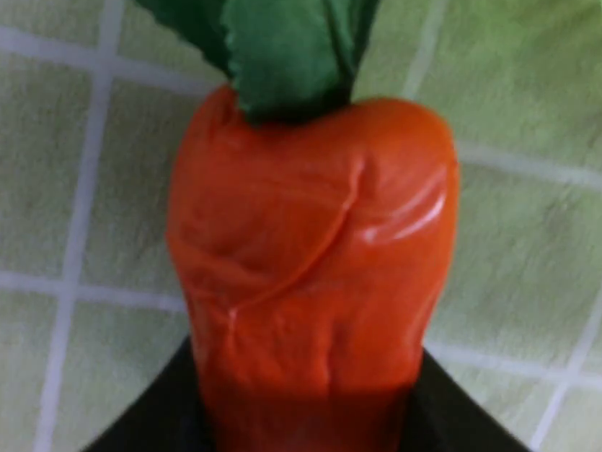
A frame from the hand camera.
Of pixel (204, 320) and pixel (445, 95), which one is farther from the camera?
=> Pixel (445, 95)
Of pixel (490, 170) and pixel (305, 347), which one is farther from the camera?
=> Pixel (490, 170)
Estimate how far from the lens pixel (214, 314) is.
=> 7.8 cm
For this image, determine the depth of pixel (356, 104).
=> 7.6 cm
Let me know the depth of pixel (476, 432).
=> 7.7 cm
